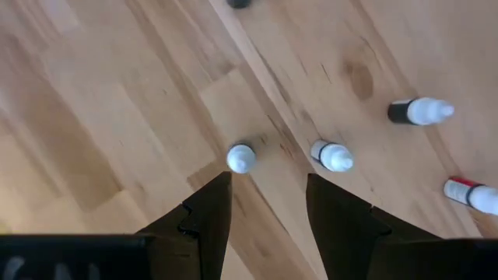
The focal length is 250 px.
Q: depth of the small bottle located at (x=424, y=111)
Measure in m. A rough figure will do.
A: Around 0.16 metres.
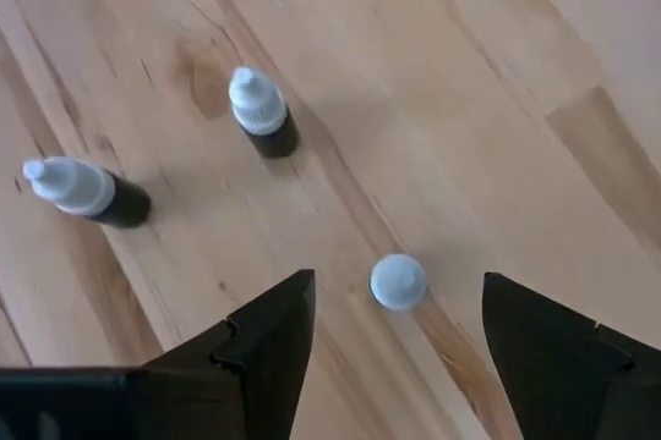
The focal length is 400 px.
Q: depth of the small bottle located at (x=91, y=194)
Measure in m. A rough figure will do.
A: Around 0.13 metres.
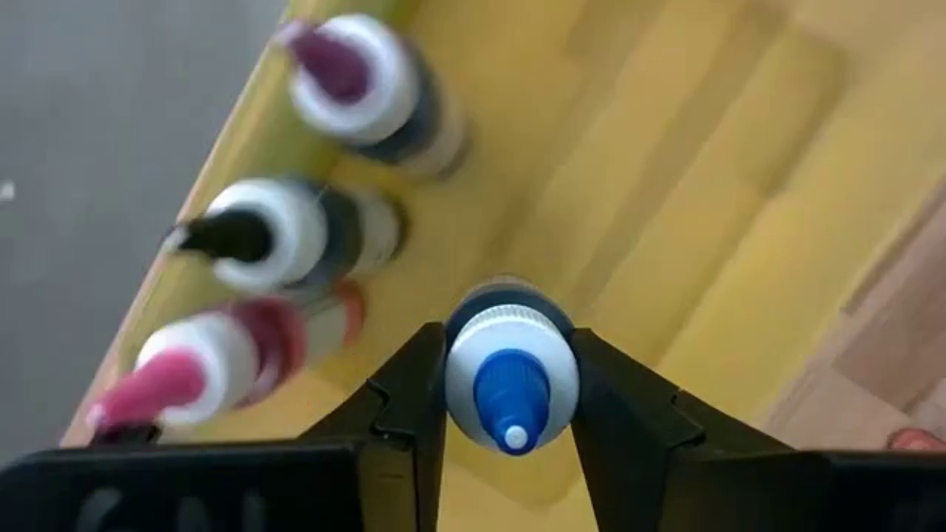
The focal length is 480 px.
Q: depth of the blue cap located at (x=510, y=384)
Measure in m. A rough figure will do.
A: Around 0.08 metres.
